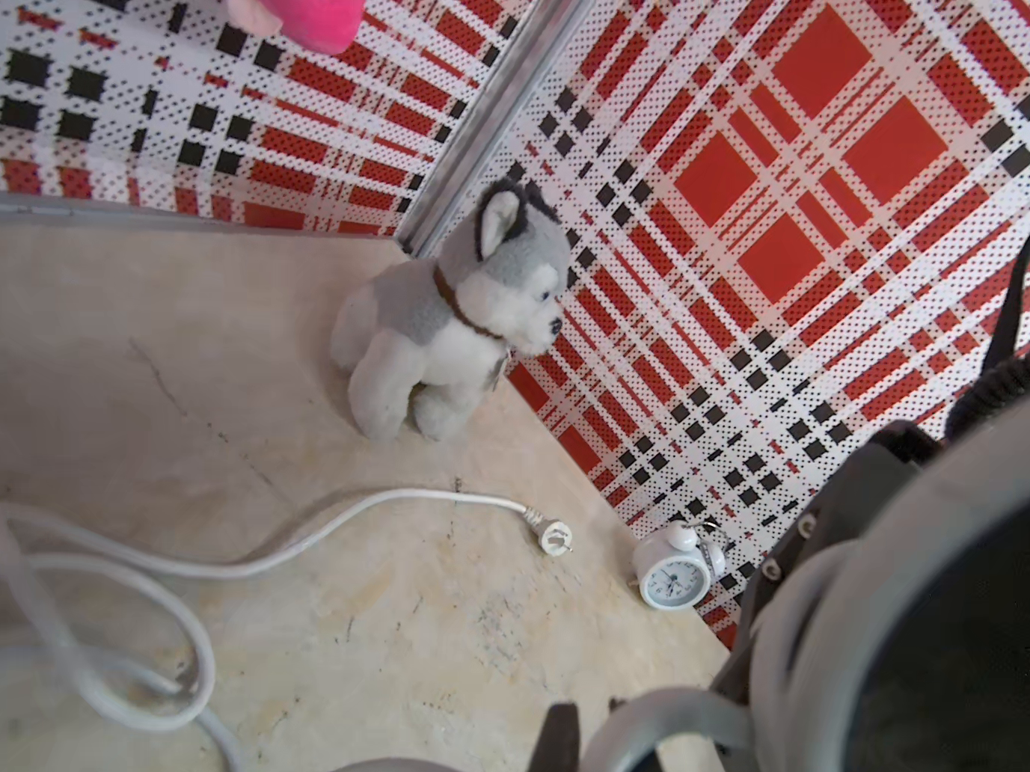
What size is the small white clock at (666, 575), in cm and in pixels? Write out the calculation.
Physical size ≈ 9.8 cm
Edge pixels: (646, 601), (700, 534)
Size in pixels = √((700 - 646)² + (601 - 534)²) = 86 px
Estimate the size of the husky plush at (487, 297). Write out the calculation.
Physical size ≈ 22.9 cm
Edge pixels: (350, 404), (565, 237)
Size in pixels = √((565 - 350)² + (404 - 237)²) = 272 px
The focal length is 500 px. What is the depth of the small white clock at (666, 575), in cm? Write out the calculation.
Distance = focal length × physical size / size in pixels = 500 × 9.8 / 86 = 57.0 cm
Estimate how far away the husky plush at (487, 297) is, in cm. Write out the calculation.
Distance = focal length × physical size / size in pixels = 500 × 22.9 / 272 = 42.1 cm
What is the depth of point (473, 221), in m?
0.38
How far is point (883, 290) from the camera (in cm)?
55.8
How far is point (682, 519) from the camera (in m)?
0.72
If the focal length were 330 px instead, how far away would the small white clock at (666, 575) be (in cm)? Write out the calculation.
Distance = focal length × physical size / size in pixels = 330 × 9.8 / 86 = 37.6 cm
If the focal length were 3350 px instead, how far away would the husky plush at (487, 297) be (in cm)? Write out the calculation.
Distance = focal length × physical size / size in pixels = 3350 × 22.9 / 272 = 282.0 cm
